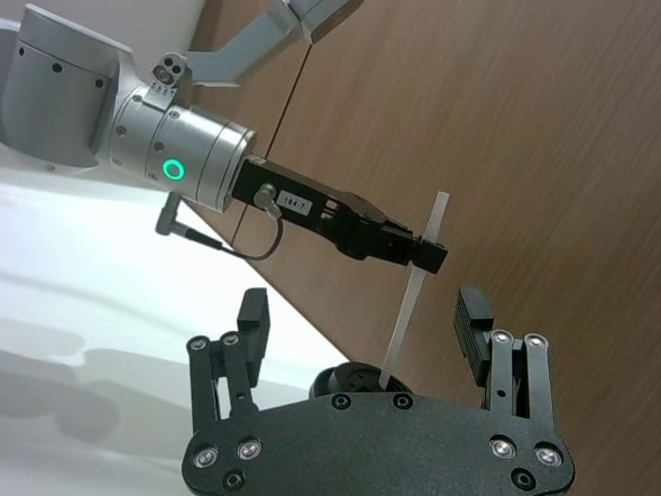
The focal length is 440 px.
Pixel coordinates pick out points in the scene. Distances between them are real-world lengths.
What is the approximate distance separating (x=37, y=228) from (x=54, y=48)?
527mm

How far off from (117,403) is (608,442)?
1.590 ft

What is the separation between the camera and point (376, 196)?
27.50 inches

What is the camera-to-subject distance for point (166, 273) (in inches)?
27.89

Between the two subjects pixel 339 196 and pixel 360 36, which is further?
pixel 360 36

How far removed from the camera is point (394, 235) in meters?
0.282

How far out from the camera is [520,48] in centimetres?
55.5

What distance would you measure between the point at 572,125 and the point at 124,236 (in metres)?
0.703

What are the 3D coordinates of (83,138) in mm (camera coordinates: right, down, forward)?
(-151, -67, 268)

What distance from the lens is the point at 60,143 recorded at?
0.261 m

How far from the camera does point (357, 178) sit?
738 mm

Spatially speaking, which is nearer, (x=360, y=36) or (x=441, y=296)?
(x=441, y=296)

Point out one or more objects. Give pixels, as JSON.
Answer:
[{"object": "straw", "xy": [406, 311]}]

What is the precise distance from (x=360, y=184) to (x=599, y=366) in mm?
425

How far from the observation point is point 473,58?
0.602 metres

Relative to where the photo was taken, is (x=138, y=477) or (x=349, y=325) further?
(x=349, y=325)

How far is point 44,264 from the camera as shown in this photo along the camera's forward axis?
591mm

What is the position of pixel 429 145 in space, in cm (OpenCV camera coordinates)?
(14.4, -15.0, 63.9)
